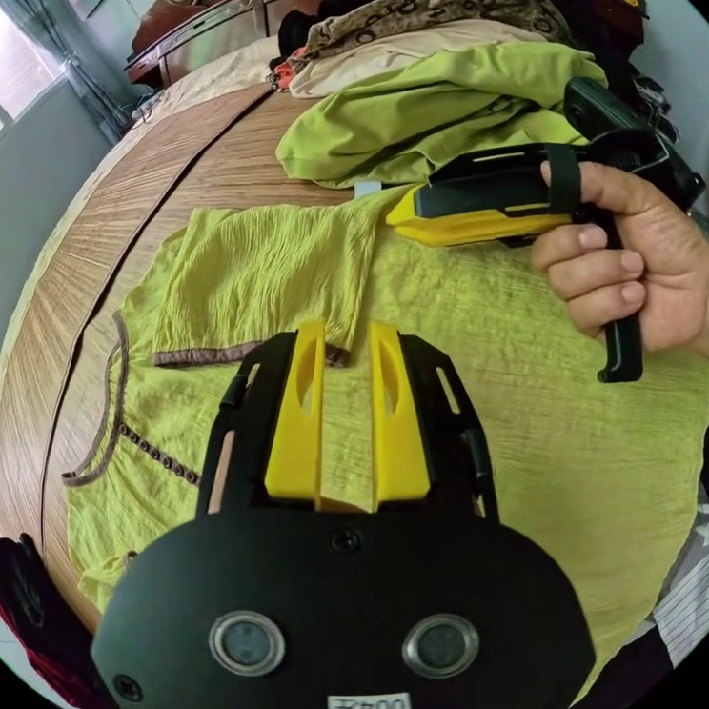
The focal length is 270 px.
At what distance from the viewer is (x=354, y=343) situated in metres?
0.26

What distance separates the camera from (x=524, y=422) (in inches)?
8.08

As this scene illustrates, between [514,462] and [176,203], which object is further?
[176,203]

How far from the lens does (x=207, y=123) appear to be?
1.786 ft

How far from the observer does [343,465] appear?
9.07 inches

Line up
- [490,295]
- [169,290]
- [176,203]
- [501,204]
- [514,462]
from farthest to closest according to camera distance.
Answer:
[176,203] > [169,290] > [490,295] > [514,462] > [501,204]

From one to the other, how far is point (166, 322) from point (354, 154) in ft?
1.10

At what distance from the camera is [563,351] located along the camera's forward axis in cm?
21.1

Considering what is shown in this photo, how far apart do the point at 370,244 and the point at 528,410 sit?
0.23 meters

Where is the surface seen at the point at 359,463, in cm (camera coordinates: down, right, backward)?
(9.6, 0.5, -22.8)

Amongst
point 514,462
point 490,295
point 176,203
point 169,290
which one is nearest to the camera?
point 514,462

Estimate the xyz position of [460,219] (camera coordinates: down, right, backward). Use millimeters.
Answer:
(-98, 80, -175)

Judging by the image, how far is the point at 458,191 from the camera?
167 mm

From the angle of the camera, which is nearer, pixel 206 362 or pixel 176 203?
pixel 206 362

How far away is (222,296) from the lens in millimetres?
298

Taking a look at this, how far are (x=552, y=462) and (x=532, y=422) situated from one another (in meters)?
0.04

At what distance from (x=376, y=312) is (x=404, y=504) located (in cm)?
21.4

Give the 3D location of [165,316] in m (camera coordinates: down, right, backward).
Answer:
(-0.046, -0.254, -0.305)

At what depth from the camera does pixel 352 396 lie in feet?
0.81

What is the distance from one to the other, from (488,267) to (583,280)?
11.4 cm

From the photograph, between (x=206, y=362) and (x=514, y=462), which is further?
(x=206, y=362)

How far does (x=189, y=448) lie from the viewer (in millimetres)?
262

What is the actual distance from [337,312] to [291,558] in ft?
0.78
